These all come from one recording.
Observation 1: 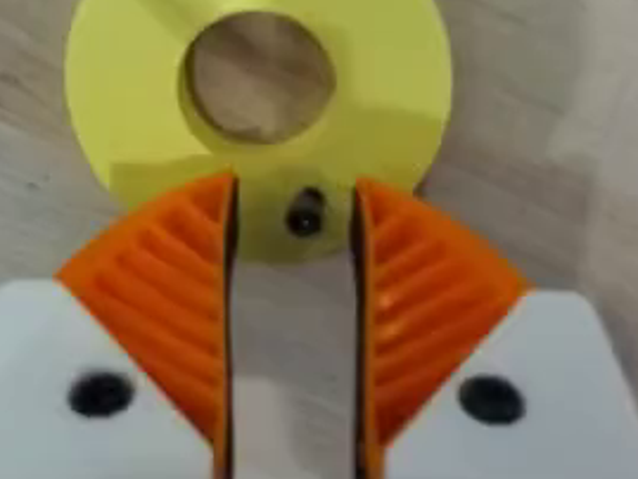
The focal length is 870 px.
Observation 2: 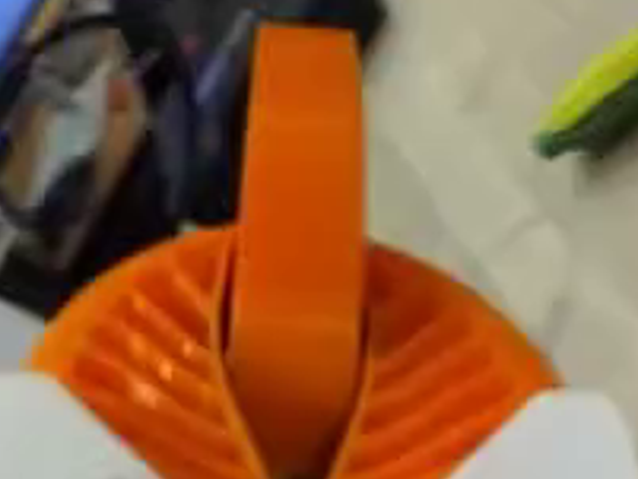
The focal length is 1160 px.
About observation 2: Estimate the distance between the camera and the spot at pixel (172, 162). 95.2cm
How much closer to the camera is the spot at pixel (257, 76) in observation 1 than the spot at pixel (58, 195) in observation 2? 167.3cm
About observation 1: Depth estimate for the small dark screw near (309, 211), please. 20.9cm
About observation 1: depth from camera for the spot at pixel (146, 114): 20.0cm
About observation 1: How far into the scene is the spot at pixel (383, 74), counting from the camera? 19.7cm
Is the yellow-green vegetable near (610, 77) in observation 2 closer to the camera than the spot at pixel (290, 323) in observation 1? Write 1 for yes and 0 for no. 0
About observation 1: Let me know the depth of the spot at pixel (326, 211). 21.1cm
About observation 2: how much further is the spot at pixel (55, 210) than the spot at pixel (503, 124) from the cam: 117.7cm
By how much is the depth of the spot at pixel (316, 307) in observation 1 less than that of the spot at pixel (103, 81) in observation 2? 179.5cm
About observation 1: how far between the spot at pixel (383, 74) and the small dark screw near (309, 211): 3.7cm
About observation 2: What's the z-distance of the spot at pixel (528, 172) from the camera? 64.5cm
